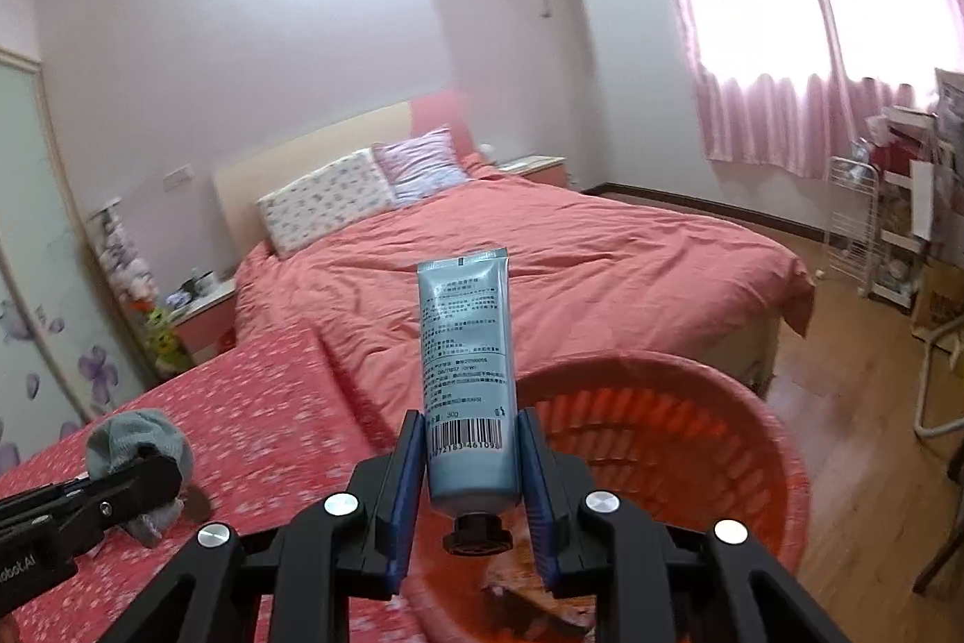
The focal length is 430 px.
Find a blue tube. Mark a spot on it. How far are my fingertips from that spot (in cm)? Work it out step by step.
Where the fingertips would meet: at (477, 435), depth ≈ 12.9 cm
Blue tube: at (464, 292), depth ≈ 14.5 cm
Ahead = object depth - fingertip depth = 14.5 - 12.9 = 1.6 cm
Right of the fingertips ≈ -0.4 cm
Down from the fingertips ≈ -4.5 cm
Straight-line distance = √(ahead² + right² + down²) = √(1.6² + (-0.4)² + (-4.5)²) = 4.8 cm
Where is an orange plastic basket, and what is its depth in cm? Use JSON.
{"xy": [668, 433], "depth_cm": 34.2}
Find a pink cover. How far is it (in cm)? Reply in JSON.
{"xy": [599, 273], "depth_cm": 100.8}
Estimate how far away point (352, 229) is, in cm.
201.0
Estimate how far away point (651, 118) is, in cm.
242.7
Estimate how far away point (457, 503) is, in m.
0.10
